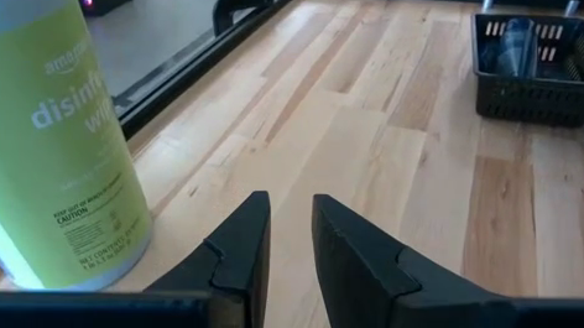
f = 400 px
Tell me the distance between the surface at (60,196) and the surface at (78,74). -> approx. 7.0 cm
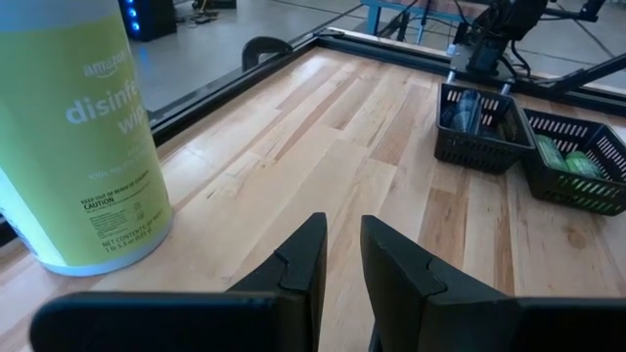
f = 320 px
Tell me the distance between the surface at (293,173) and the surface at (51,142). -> approx. 23.3 cm
